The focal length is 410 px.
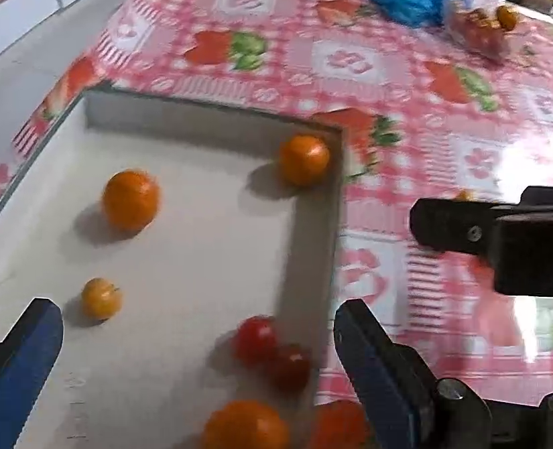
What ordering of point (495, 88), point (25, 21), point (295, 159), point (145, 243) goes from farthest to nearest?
1. point (25, 21)
2. point (495, 88)
3. point (295, 159)
4. point (145, 243)

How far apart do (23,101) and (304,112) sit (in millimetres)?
1217

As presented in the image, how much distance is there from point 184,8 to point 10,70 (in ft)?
3.996

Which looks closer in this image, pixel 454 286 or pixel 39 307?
pixel 39 307

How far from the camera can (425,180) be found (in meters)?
0.315

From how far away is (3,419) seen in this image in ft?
0.199

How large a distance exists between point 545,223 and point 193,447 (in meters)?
0.185

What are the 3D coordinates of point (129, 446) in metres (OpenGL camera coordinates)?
(-0.070, -0.117, -0.183)

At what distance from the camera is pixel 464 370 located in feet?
0.750

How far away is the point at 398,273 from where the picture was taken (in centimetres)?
26.6

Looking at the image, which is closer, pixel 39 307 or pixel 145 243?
pixel 39 307

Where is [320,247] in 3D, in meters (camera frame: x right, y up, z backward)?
(0.029, -0.015, -0.268)

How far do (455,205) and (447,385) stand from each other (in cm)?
8.7

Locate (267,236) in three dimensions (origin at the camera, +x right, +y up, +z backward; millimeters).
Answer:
(-6, -8, -270)

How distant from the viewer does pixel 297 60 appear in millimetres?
398

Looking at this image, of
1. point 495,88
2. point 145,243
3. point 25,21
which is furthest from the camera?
point 25,21

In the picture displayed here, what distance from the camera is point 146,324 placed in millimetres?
225

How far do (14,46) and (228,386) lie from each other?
171.0 centimetres

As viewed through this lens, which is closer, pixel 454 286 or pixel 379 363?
pixel 379 363

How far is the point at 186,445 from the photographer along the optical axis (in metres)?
0.189

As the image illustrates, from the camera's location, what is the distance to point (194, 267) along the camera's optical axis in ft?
0.824

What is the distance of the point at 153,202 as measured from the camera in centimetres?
24.8

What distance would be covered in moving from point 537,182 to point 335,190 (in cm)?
21.1
